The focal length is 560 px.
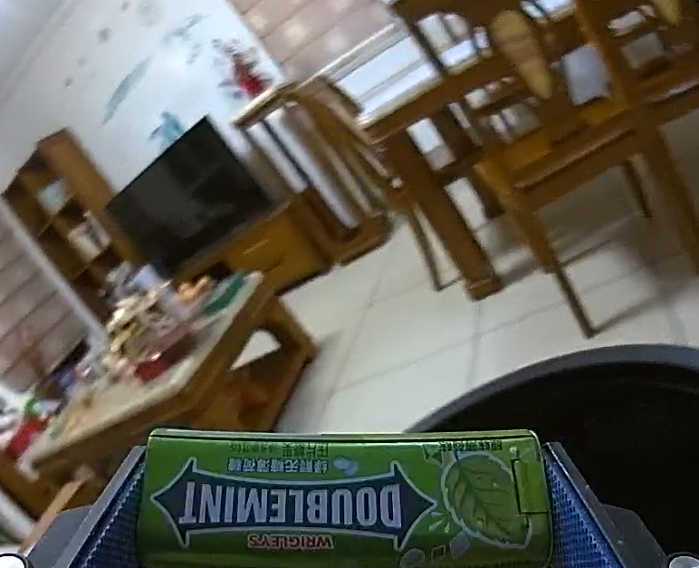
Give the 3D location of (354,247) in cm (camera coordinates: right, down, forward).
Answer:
(3.1, -22.2, 344.8)

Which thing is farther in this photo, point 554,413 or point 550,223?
point 550,223

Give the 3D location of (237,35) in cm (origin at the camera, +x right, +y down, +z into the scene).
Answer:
(-74.5, -169.1, 350.2)

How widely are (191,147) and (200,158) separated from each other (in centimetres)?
10.2

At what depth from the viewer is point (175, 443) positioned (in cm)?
11.0

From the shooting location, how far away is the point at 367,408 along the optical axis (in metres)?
1.906

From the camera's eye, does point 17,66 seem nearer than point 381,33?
No

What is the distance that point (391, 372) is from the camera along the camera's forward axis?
2.016m

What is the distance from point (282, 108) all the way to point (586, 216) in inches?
82.12

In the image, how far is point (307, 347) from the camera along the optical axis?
255.6cm

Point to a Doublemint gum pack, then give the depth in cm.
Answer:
[339,506], 10.1 cm

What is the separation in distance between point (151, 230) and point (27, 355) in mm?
1426

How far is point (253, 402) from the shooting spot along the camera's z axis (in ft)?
7.203

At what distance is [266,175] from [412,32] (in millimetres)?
2530

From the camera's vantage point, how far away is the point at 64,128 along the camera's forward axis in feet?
13.686

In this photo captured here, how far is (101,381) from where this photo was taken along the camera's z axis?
101.27 inches

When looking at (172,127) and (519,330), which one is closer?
(519,330)

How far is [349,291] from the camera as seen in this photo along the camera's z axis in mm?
2987
